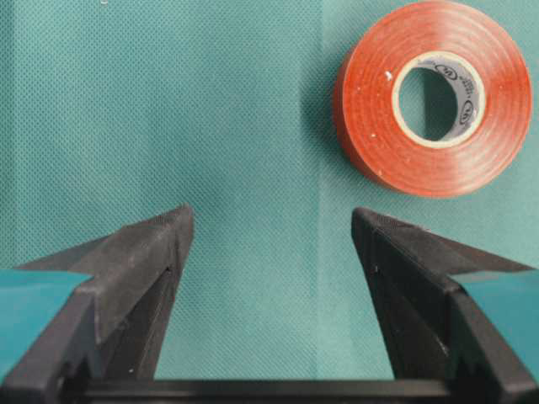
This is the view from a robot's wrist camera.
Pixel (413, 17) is 19 mm above the tabletop.
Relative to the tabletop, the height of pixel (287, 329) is 0 mm.
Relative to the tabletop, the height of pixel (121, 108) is 0 mm.
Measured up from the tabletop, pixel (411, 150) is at 19 mm.
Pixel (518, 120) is 20 mm above the tabletop.
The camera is 213 mm above the tabletop.
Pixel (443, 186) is 19 mm above the tabletop.
